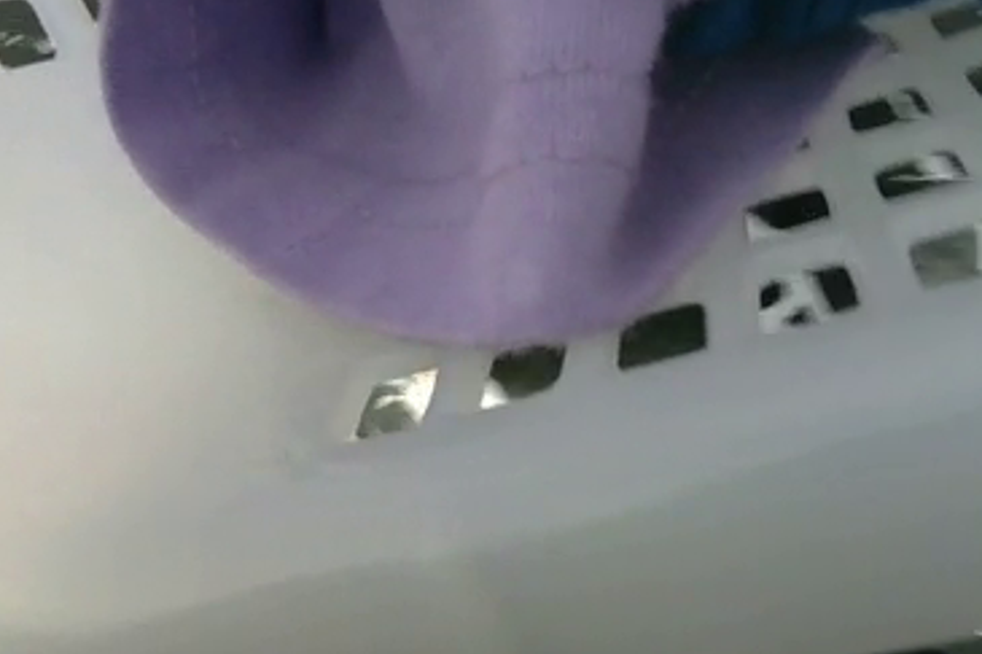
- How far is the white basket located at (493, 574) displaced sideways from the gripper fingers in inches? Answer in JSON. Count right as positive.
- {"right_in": -0.1}
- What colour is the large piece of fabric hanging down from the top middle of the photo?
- Purple
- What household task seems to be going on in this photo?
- Someone or something appears to be handling laundry.
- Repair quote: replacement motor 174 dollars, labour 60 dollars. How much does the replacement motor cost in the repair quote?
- 174 dollars
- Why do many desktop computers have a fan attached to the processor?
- The fan carries heat away so the processor does not overheat.
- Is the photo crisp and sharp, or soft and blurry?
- Soft and blurry
